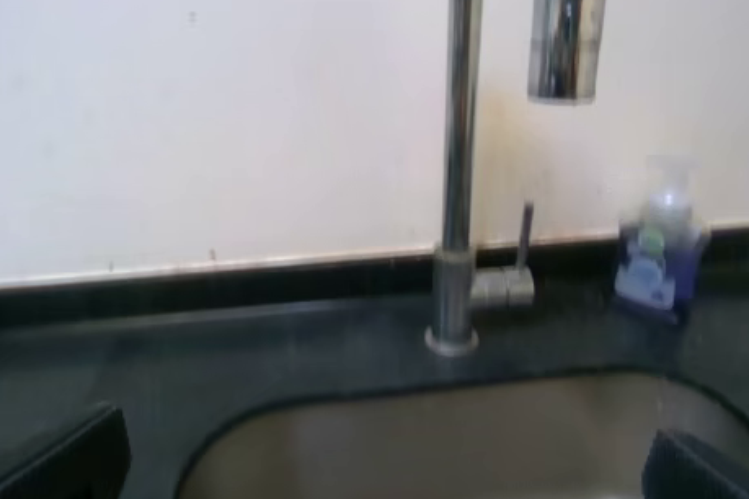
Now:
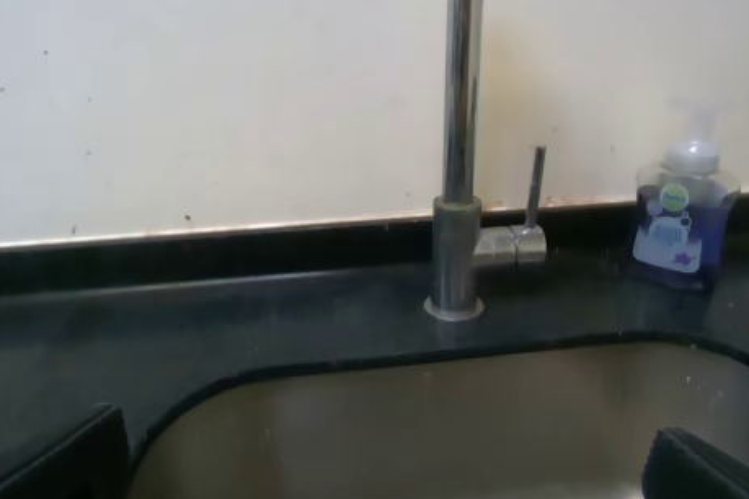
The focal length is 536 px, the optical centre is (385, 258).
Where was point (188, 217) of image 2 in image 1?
[212, 251]
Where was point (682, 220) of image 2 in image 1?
[658, 262]
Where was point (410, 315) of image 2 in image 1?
[412, 346]
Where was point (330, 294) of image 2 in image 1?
[341, 324]
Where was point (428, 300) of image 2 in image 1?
[429, 332]
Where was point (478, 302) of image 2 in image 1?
[474, 335]
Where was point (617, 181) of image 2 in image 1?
[603, 216]
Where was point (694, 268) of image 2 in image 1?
[668, 304]
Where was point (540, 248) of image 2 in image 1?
[529, 289]
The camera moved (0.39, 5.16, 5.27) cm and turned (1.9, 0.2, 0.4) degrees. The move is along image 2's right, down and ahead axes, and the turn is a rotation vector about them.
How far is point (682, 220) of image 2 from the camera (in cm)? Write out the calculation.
In image 1: (658, 262)
Lens distortion: small
Without the rotation = (658, 262) rotated by (-1.9, -0.2, -0.4) degrees = (656, 278)
Disparity in y = 278 - 220 = 58 px
Pixels from centre = 278 - 258 = 20 px
Depth = (focal length * move down - pixels from centre * move ahead) / disparity = (536 * 5.16 - 20 * 5.27) / 58 = (2765.76 - 105.4) / 58 = 2660.36 / 58 = 45.9 cm
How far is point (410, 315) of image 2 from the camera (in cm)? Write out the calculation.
In image 1: (412, 346)
Lens distortion: small
Without the rotation = (412, 346) rotated by (-1.9, -0.2, -0.4) degrees = (411, 364)
Disparity in y = 364 - 315 = 49 px
Pixels from centre = 364 - 258 = 106 px
Depth = (focal length * move down - pixels from centre * move ahead) / disparity = (536 * 5.16 - 106 * 5.27) / 49 = (2765.76 - 558.62) / 49 = 2207.14 / 49 = 45.0 cm
